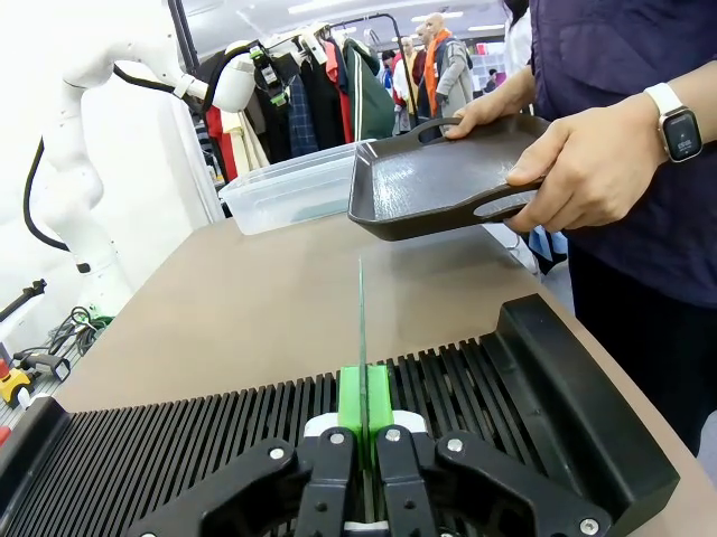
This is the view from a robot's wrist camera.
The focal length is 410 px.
The z-distance from the camera to the rack at (201, 446) is 25.5 cm.
The spot at pixel (410, 66) has a depth from the camera of 363.7 cm.
From the rack at (201, 446) to the spot at pixel (146, 429) it is 6.7 cm.
Between the spot at pixel (497, 418) and the spot at pixel (132, 379), the greater distance from the camera belongs to the spot at pixel (132, 379).
